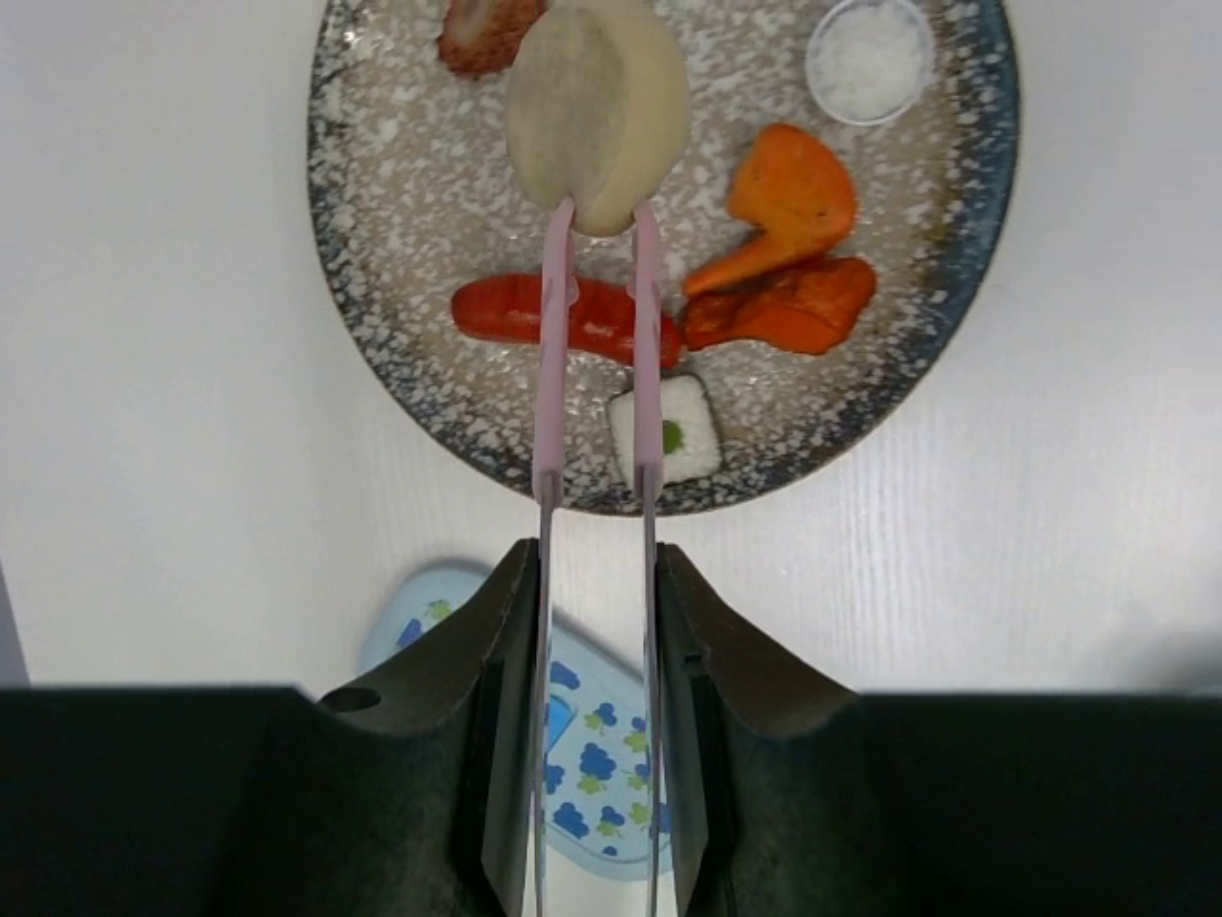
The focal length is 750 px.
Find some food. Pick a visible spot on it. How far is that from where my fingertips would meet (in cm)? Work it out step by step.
Where the fingertips would meet: at (604, 562), depth: about 14.9 cm
Food: at (596, 106), depth: about 17.8 cm
Forward = object depth - fingertip depth = 17.8 - 14.9 = 2.9 cm
Right of the fingertips: about -0.2 cm
Down from the fingertips: about -10.6 cm
Straight-line distance = sqrt(forward^2 + right^2 + down^2) = sqrt(2.9^2 + (-0.2)^2 + (-10.6)^2) = 11.0 cm
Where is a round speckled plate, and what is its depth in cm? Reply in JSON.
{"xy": [422, 214], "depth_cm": 31.1}
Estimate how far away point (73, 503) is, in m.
0.376
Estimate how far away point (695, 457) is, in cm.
28.9
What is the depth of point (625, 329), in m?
0.283
